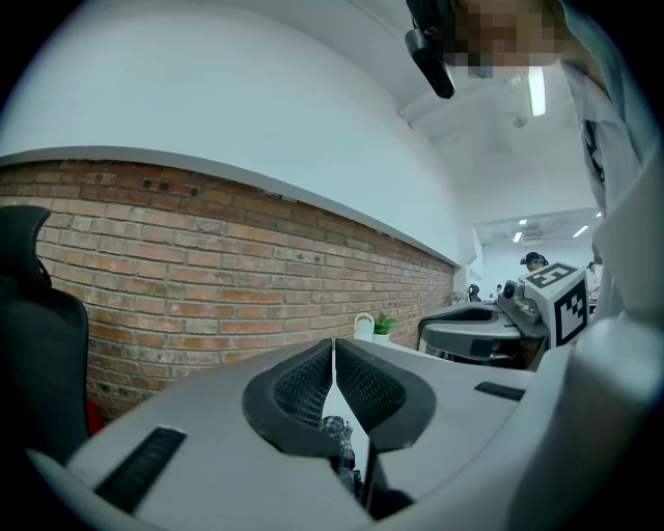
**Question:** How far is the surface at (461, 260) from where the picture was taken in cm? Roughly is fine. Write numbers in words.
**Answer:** Two hundred four centimetres

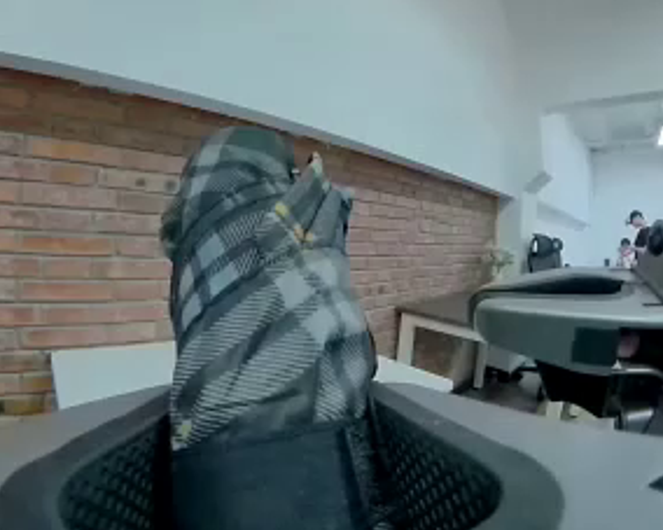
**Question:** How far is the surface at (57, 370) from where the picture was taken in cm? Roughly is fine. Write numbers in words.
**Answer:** Sixty-eight centimetres

